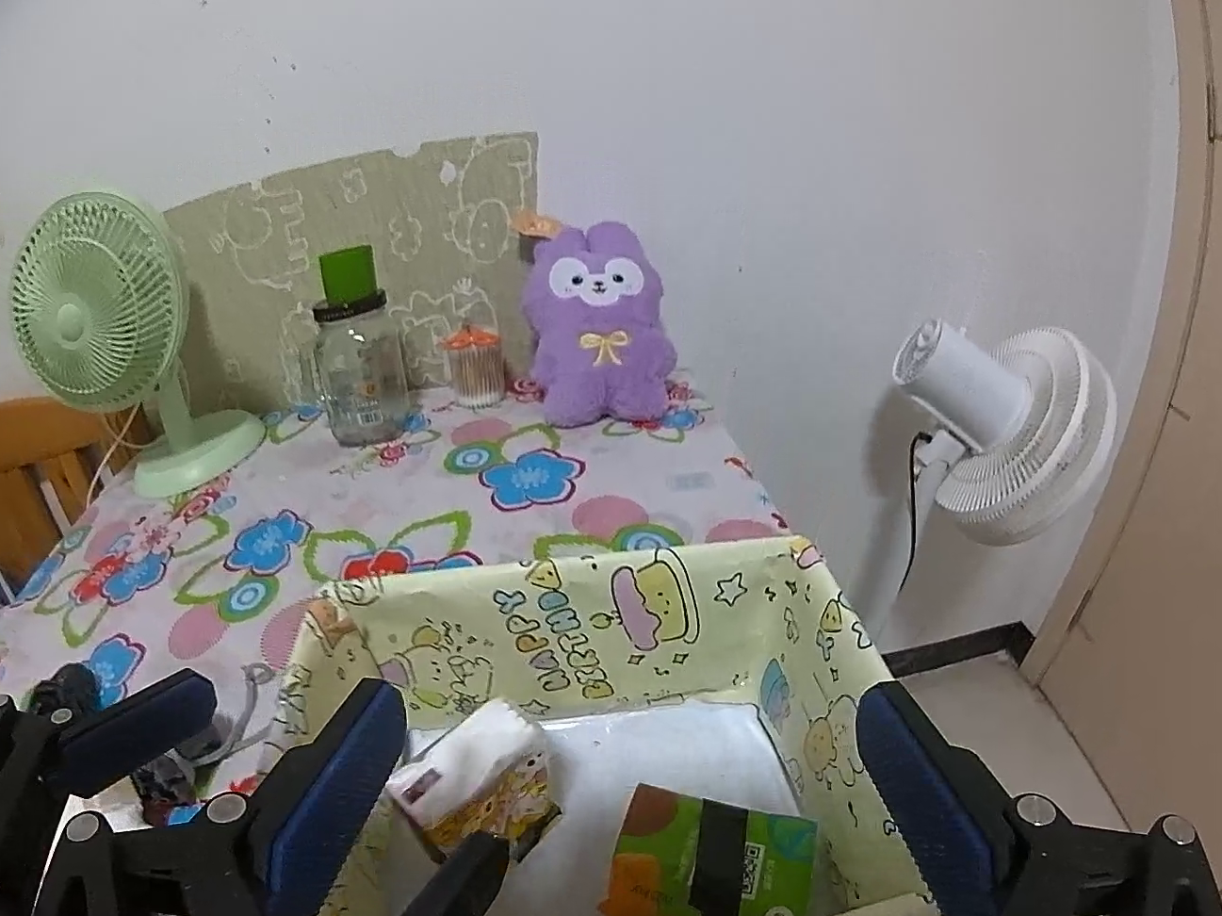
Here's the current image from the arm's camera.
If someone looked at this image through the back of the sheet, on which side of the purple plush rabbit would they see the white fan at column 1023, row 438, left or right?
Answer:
Left
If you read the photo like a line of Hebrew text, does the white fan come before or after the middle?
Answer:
Before
